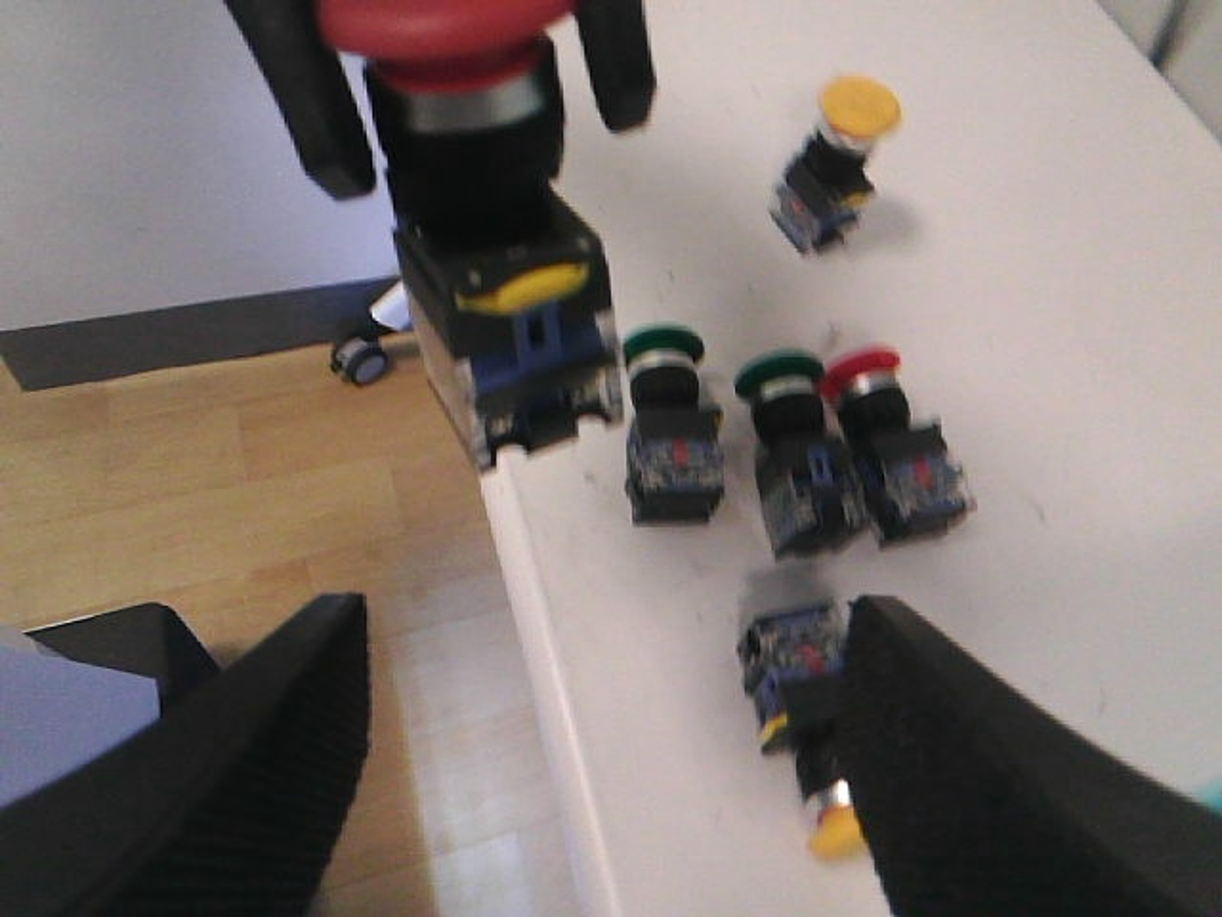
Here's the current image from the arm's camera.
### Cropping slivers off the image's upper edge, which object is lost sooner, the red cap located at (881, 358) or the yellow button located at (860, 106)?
the yellow button

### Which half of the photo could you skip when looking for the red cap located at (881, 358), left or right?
left

